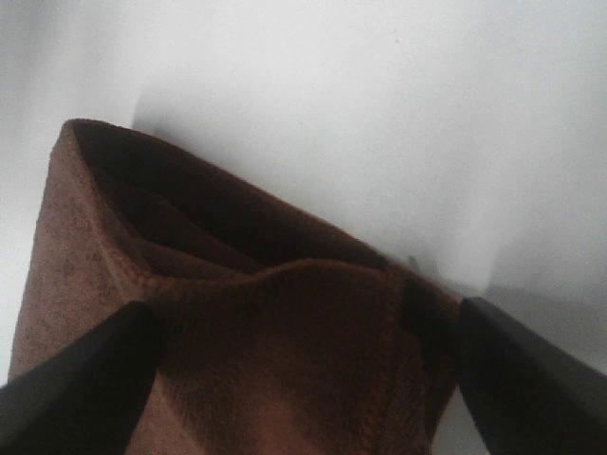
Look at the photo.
The camera is separated from the spot at [548, 81] by 117mm.
Measured in 3D, the distance from the spot at [299, 208] to the spot at [401, 124] is 40mm.
The segment joining the spot at [325, 201] and the spot at [528, 178] has a length of 57mm.
The camera is separated from the spot at [528, 178] by 122mm.
From the viewpoint of this photo, the spot at [299, 208] is 148mm away.
The spot at [325, 201] is at a depth of 147mm.
